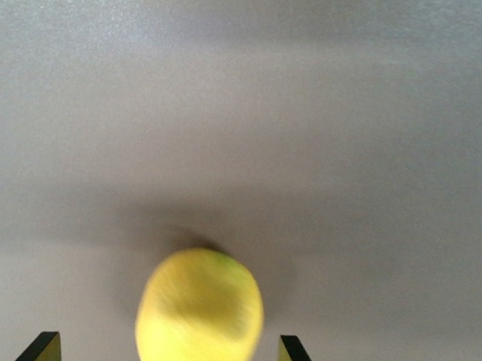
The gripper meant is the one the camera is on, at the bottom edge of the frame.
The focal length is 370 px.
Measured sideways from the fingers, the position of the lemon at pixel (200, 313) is 13 millimeters right.
